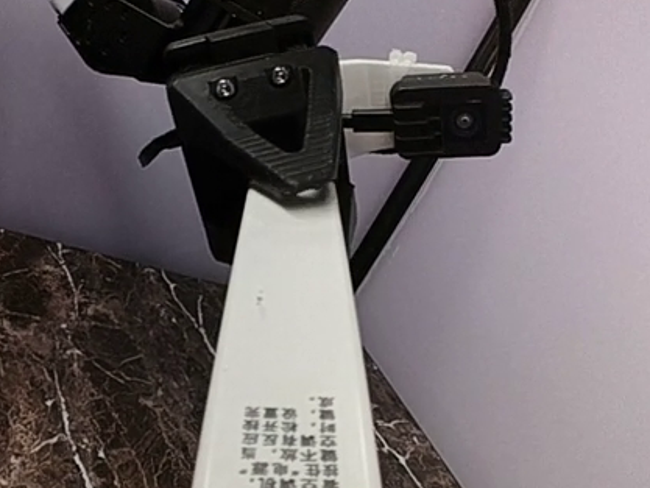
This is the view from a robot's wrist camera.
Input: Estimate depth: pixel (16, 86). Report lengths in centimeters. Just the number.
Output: 58.9
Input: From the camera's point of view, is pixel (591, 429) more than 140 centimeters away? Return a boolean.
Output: False
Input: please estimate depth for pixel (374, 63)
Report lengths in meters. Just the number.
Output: 0.235
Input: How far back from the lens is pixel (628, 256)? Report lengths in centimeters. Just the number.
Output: 61.5
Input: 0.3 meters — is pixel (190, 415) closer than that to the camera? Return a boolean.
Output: False
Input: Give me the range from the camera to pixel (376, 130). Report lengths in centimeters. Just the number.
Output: 23.8
